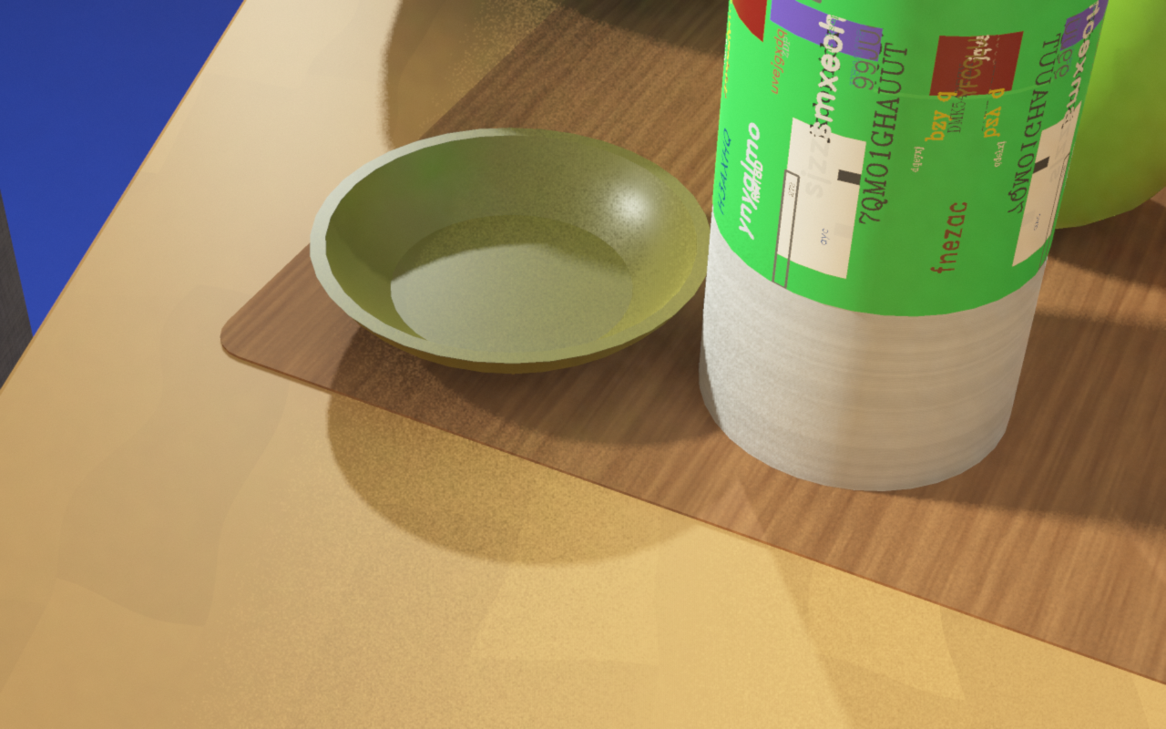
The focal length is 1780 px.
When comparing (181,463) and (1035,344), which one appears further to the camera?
(1035,344)

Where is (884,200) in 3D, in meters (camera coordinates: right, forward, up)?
(0.048, 0.281, 0.026)

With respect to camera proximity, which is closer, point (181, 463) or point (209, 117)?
point (181, 463)

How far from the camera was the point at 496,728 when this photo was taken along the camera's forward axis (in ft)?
0.91

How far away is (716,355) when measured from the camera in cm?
32.6

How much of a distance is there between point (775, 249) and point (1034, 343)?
0.272ft

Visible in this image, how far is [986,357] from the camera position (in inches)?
12.10

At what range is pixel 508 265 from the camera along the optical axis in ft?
1.19

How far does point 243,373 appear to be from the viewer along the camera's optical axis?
0.34m

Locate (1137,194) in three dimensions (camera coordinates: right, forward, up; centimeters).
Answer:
(11.2, 36.1, 3.4)

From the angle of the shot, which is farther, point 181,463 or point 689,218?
point 689,218

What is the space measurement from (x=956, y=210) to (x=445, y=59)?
18.7 cm

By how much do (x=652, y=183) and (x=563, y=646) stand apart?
0.378 ft

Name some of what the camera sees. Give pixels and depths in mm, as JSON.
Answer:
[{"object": "bowl", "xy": [510, 249], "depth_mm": 368}]

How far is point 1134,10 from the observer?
342mm

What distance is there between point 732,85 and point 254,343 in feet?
0.37

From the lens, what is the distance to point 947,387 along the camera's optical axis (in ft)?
1.01

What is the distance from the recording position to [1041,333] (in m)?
0.36
